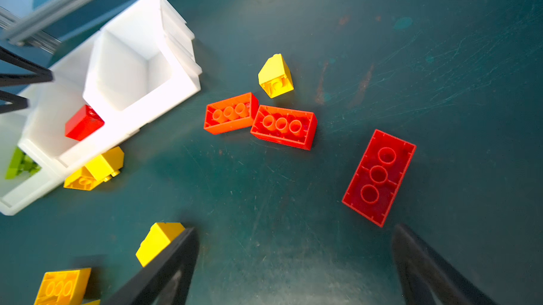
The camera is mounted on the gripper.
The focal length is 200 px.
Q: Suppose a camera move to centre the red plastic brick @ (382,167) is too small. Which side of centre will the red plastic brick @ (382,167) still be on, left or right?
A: right
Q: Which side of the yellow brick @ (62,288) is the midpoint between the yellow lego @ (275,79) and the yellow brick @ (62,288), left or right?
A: right
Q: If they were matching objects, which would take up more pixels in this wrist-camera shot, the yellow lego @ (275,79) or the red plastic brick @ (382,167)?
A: the red plastic brick
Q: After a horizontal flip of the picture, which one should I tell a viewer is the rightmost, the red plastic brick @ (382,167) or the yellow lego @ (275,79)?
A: the yellow lego
